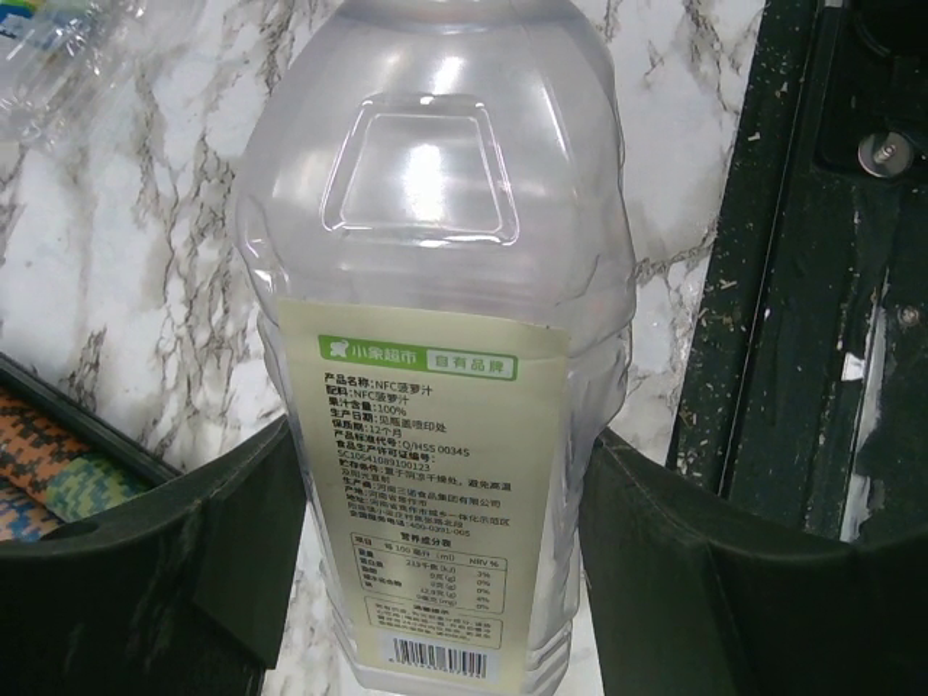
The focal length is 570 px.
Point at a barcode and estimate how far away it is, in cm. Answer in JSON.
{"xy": [427, 656], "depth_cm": 16.1}
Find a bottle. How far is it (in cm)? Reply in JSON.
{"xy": [432, 225], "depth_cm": 9.2}
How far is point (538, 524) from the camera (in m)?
0.12
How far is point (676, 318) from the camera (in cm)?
33.9
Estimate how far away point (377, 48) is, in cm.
10.3
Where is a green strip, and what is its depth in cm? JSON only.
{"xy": [400, 355], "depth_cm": 9.8}
